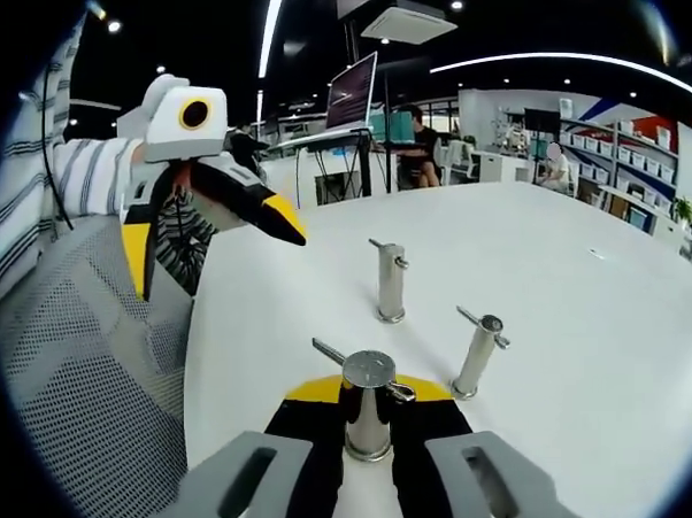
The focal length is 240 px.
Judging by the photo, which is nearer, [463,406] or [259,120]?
[463,406]

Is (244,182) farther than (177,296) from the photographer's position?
No

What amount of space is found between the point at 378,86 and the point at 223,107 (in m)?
1.857

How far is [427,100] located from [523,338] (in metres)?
6.814

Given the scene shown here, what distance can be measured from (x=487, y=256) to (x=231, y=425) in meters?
0.330

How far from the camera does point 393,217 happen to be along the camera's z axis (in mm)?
436

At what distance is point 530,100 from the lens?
10.826ft

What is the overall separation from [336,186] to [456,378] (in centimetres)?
232.7

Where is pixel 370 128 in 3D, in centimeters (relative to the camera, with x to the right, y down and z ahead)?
(6.4, -35.6, 58.9)

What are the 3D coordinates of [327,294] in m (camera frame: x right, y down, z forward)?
(-0.019, 0.036, 0.245)

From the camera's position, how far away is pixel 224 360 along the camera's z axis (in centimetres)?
17.1

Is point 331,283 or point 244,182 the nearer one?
point 244,182

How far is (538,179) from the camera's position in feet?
9.250

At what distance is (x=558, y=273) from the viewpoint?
22.5cm

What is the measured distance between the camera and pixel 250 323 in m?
0.212

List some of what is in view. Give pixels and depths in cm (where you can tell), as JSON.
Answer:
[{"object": "held pin", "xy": [369, 408], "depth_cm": 7.8}, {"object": "cotter pin", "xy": [325, 350]}]

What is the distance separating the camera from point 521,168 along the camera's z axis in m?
2.790

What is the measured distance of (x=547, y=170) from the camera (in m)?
2.649
